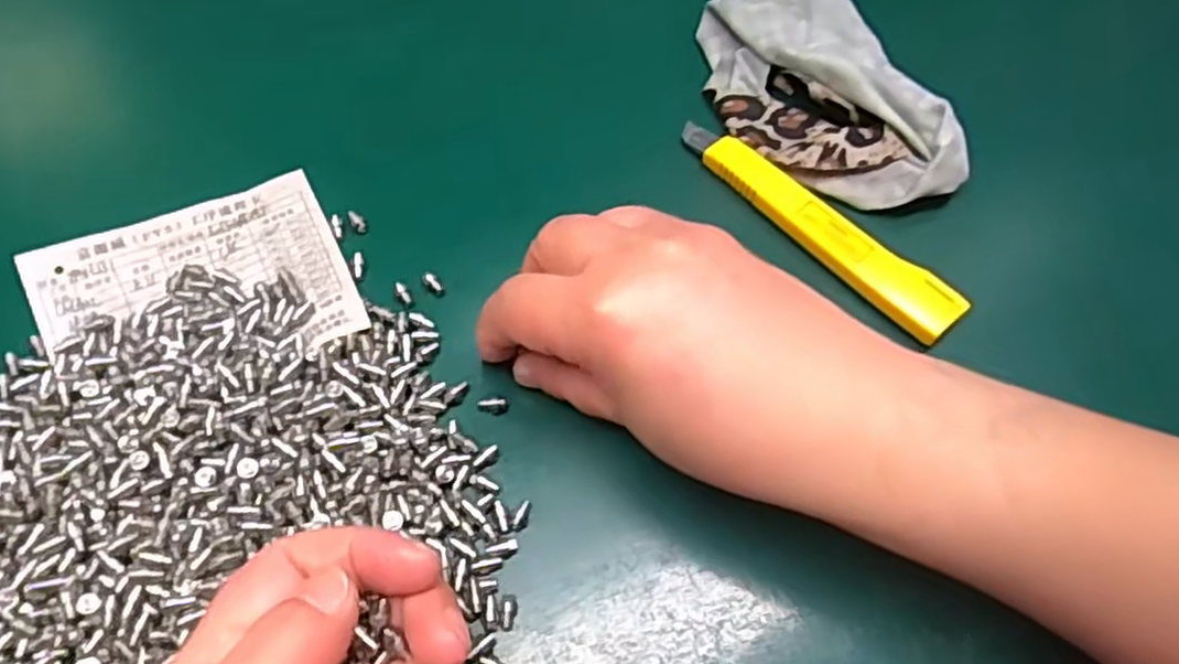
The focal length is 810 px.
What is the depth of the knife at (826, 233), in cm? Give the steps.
Edge pixels: (691, 122), (950, 328)
Real size across the view ≈ 12.7 cm
Size in the image = √((950 − 691)² + (328 − 122)²) = 331 px
Depth = focal length × real size ÷ size in the image = 810 × 12.7 ÷ 331 = 31.1 cm
